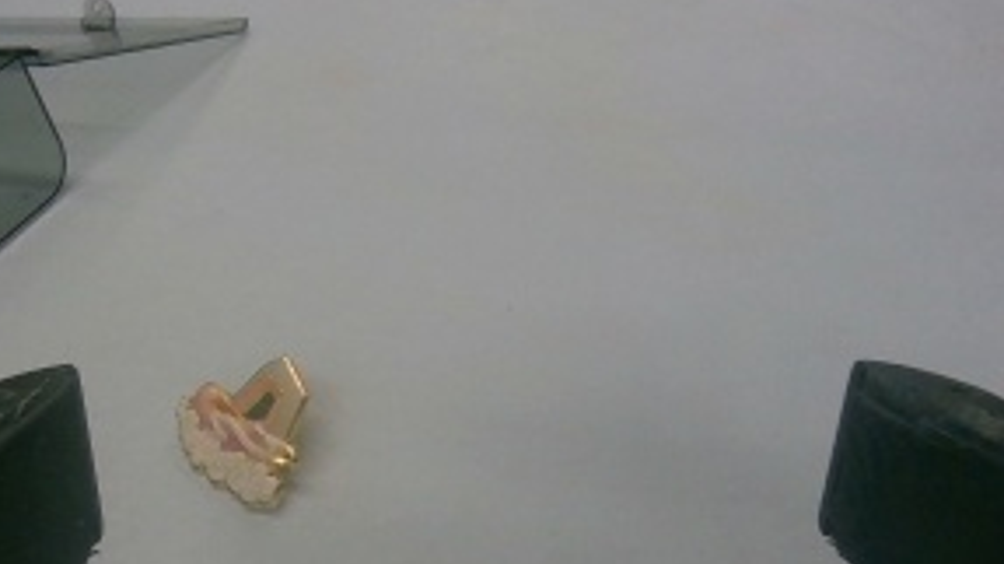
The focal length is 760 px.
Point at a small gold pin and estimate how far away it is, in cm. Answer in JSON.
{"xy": [239, 429], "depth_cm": 16.7}
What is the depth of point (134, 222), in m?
0.248
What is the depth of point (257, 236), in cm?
23.3
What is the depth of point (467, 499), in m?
0.155
